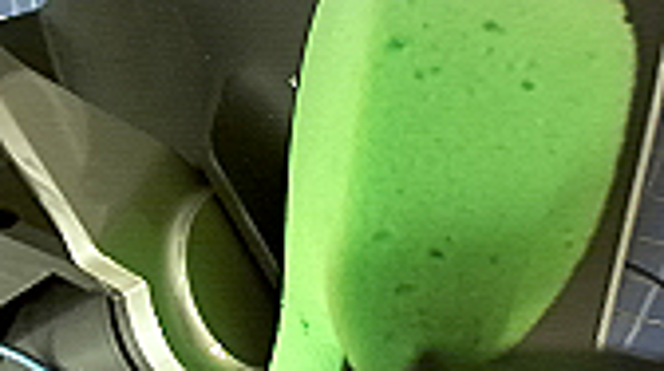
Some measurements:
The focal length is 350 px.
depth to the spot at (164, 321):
14 cm
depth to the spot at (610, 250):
15 cm
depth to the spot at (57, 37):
34 cm
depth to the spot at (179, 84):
26 cm
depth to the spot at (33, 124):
15 cm
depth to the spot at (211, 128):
19 cm
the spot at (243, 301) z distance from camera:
17 cm
